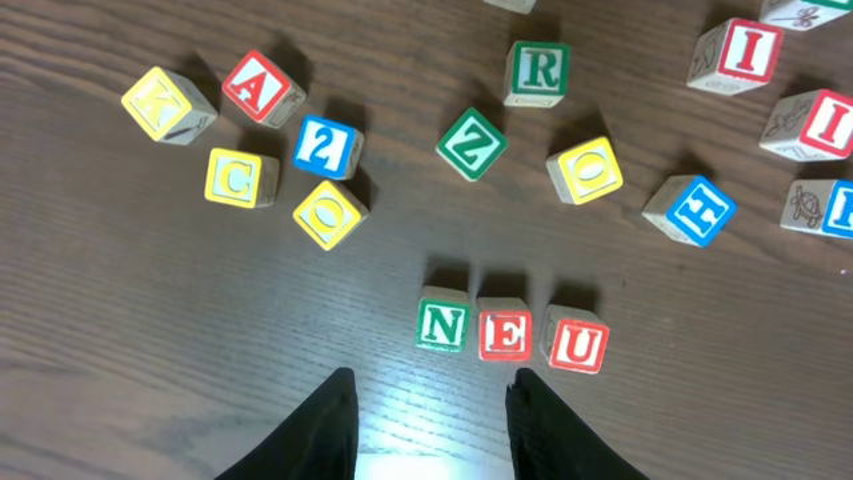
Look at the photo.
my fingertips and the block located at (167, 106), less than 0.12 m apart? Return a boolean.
false
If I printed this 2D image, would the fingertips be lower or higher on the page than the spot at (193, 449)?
higher
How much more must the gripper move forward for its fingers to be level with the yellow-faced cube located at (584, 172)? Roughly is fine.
about 16 cm
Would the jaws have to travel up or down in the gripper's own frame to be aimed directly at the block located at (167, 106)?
up
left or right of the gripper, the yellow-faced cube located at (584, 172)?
right
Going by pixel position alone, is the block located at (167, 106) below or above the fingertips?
above
